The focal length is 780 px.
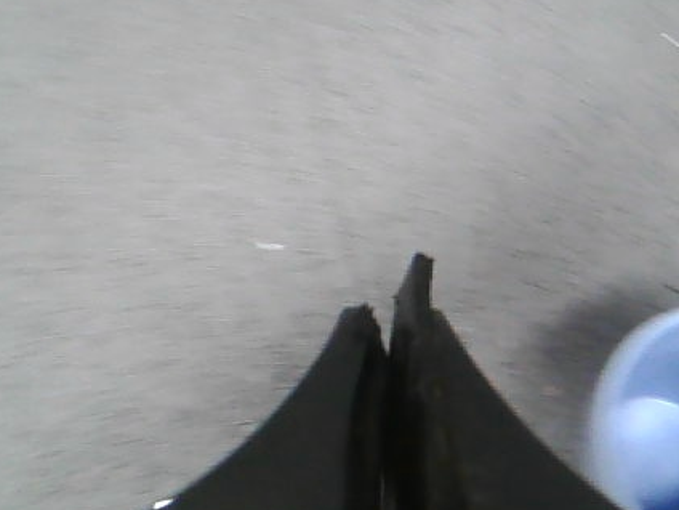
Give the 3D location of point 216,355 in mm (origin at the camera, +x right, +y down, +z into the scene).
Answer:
(-55, 44, 364)

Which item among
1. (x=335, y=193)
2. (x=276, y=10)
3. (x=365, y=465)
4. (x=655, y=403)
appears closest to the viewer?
(x=365, y=465)

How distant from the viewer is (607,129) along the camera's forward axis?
36.8 cm

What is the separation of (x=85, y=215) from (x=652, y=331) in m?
0.271

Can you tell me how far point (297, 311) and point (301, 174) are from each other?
68 millimetres

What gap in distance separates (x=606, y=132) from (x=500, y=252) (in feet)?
0.262

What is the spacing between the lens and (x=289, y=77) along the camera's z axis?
15.81 inches

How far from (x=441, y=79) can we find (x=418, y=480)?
0.325 metres

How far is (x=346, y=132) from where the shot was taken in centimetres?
38.8

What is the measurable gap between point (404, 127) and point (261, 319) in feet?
0.379

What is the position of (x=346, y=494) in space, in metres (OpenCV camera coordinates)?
(0.001, 0.021, 0.072)

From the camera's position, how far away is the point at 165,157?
39.8 centimetres

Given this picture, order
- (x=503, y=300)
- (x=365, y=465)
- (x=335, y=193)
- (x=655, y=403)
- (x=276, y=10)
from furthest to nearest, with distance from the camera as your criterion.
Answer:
(x=276, y=10), (x=335, y=193), (x=503, y=300), (x=655, y=403), (x=365, y=465)

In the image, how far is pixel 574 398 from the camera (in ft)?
1.100

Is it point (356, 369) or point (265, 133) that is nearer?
point (356, 369)

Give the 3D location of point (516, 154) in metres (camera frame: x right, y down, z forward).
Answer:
(0.085, -0.048, 0.371)

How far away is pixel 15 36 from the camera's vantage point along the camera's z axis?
1.417 ft

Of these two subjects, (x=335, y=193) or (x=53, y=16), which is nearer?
(x=335, y=193)

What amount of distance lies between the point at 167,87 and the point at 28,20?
0.305 ft

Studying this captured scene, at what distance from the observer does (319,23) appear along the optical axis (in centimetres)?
40.9

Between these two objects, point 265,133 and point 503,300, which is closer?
point 503,300

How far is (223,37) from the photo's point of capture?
414 mm

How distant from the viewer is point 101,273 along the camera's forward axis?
1.258 feet
